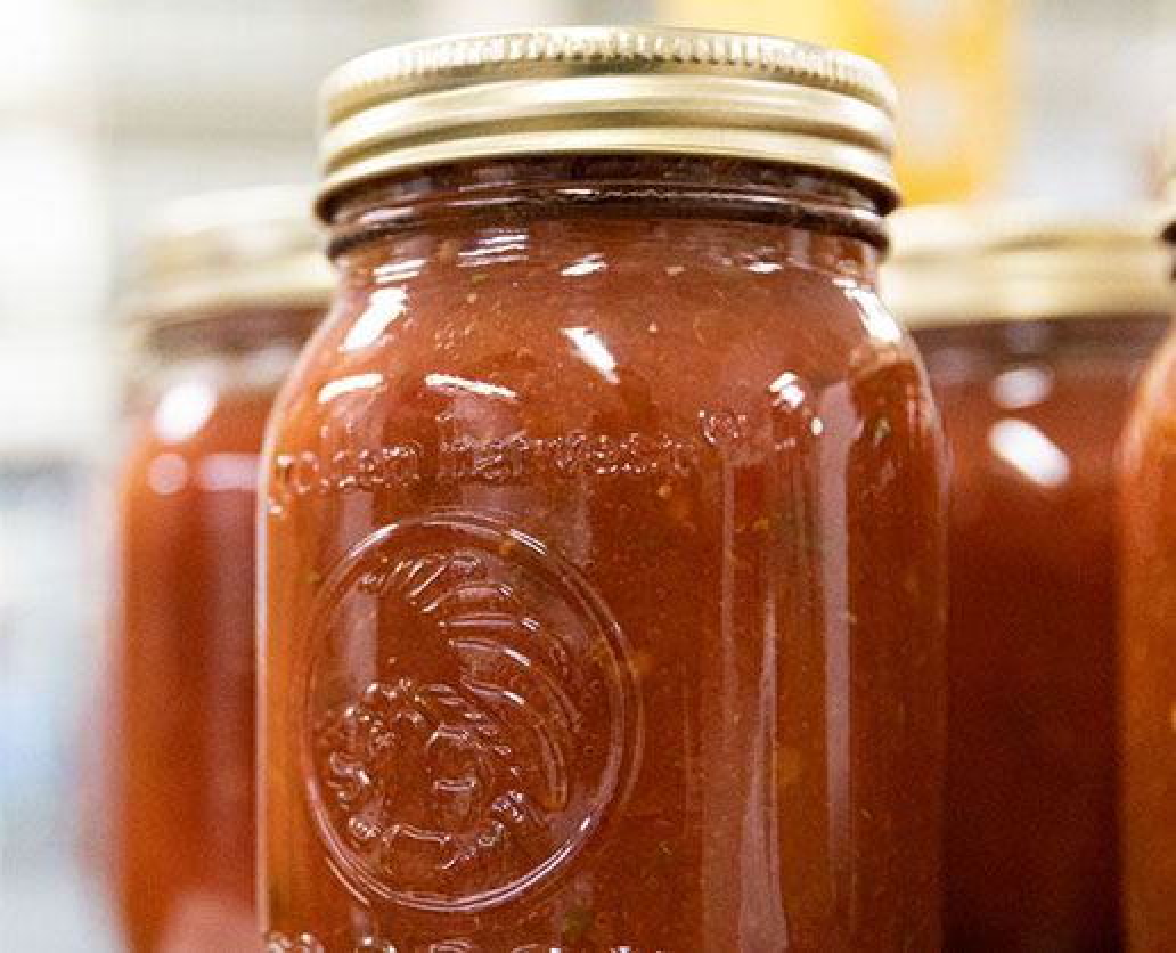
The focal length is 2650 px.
Question: Distance of the gold metal lid at x=607, y=101 from camera < 20 cm? Reply YES or NO.
Answer: NO

Question: the depth at the jar neck at x=618, y=192? Report lengths in cm. Roughly is fine. Use a full sentence.
Answer: In camera coordinates, the jar neck at x=618, y=192 has a depth of 33 cm.

Question: Check: the circular embossed medallion at x=461, y=712 nearer than 60 cm to camera? Reply YES or NO.
Answer: YES

